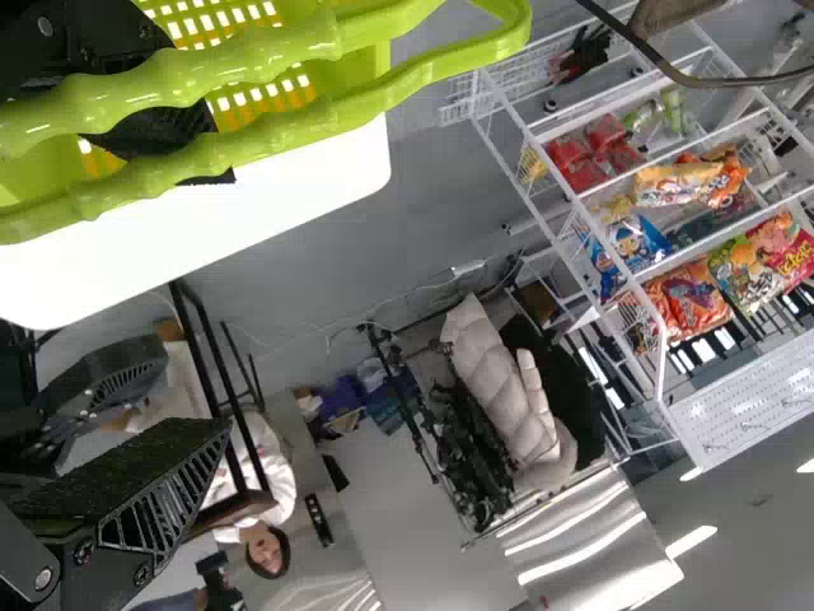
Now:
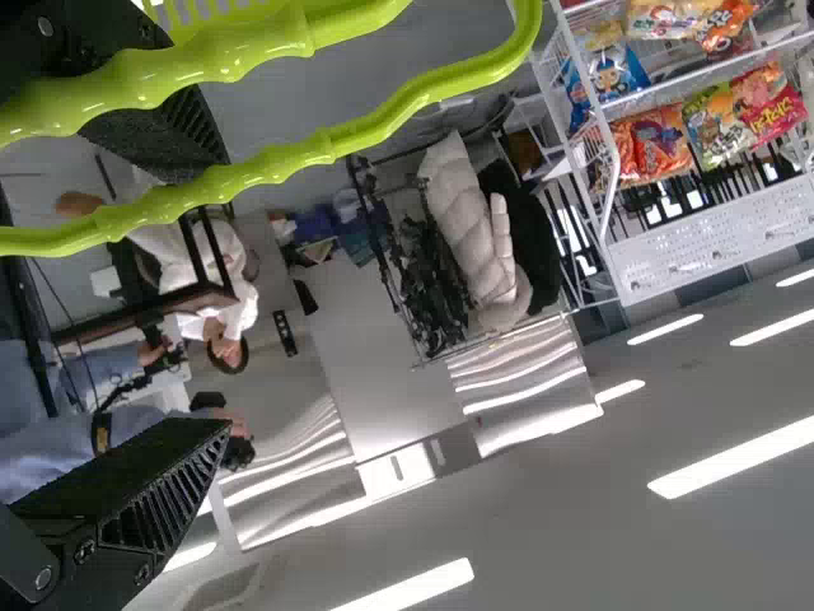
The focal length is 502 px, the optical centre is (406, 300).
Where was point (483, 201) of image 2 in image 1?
[510, 358]
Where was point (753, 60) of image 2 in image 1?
[765, 214]
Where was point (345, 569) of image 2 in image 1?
out of view
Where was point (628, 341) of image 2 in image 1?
[681, 477]
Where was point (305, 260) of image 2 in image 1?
[333, 434]
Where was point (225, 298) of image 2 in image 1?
[264, 504]
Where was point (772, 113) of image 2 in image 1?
[796, 257]
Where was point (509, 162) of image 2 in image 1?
[527, 315]
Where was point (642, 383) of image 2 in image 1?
[714, 529]
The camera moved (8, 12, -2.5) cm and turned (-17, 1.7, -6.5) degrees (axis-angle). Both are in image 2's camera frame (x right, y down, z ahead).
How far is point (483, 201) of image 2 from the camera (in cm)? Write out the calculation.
Match in image 1: (510, 358)
Lens distortion: small
Without the rotation = (510, 358) rotated by (17, -1.7, 6.5) degrees = (496, 219)
Shift in y = 219 - 201 = 18 px
Pixels from centre = 219 - 300 = -81 px
Depth = (focal length · move down - pixels from centre · move ahead) / shift = (502 · 12 - (-81) · (-2.5)) / 18 = (6024 - 202.5) / 18 = 5821.5 / 18 = 323.4 cm
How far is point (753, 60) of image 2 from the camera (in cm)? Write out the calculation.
Match in image 1: (765, 214)
Lens distortion: small
Without the rotation = (765, 214) rotated by (17, -1.7, 6.5) degrees = (790, 97)
Shift in x = 790 - 753 = 37 px
Pixels from centre = 790 - 406 = 384 px
Depth = (focal length · move right - pixels from centre · move ahead) / shift = (502 · 8 - 384 · (-2.5)) / 37 = (4016 - (-960)) / 37 = 4976 / 37 = 134.5 cm
